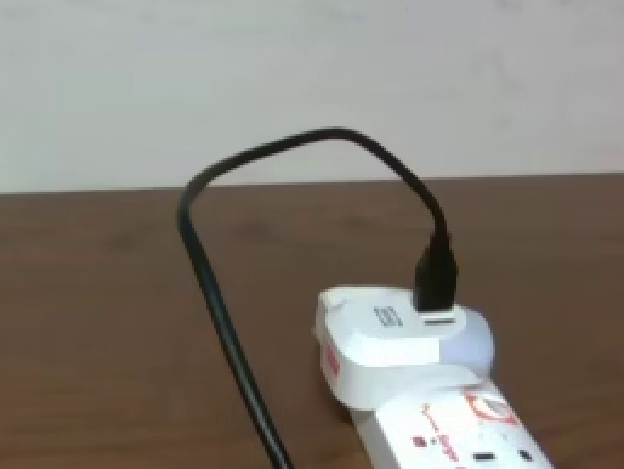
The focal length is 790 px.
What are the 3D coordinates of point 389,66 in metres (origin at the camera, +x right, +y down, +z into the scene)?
(0.052, -0.121, 0.619)

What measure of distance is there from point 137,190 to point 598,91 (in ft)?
1.163

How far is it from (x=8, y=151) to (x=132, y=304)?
0.202m

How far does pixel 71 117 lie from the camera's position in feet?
1.894

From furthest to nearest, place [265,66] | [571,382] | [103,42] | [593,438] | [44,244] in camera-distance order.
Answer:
[265,66] > [103,42] > [44,244] > [571,382] > [593,438]

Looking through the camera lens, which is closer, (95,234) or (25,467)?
(25,467)

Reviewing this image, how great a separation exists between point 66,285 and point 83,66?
0.180 metres

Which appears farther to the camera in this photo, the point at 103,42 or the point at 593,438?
the point at 103,42

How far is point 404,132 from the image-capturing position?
2.117ft

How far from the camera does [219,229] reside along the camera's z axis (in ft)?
1.825

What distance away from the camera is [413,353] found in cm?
34.9

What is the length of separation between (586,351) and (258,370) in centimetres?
17.7

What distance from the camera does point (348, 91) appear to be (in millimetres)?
620

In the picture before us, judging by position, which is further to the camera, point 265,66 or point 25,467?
point 265,66

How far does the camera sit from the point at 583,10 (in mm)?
635

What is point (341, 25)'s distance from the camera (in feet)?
1.960

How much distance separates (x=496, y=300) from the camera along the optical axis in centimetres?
49.9

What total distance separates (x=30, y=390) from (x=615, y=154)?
0.507 meters

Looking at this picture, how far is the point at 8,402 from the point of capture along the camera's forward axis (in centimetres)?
36.6

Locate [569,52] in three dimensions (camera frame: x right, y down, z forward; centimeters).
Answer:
(18.0, -13.0, 64.7)

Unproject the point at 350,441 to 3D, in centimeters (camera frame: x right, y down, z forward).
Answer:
(1.7, 9.5, 36.8)

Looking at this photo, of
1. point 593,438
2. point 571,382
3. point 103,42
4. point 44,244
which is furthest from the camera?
point 103,42

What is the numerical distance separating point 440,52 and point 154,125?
0.214m
